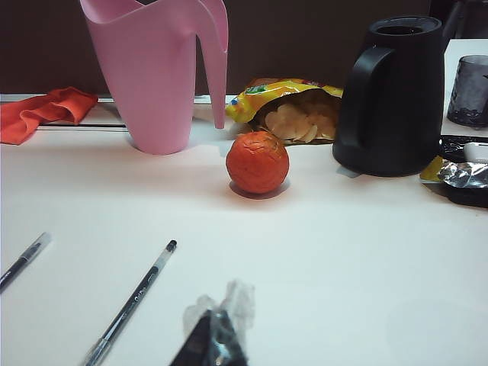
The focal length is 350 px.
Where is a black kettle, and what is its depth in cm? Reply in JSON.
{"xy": [393, 95], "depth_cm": 39.5}
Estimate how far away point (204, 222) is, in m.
0.37
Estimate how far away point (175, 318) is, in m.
0.27
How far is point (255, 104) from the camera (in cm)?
54.4
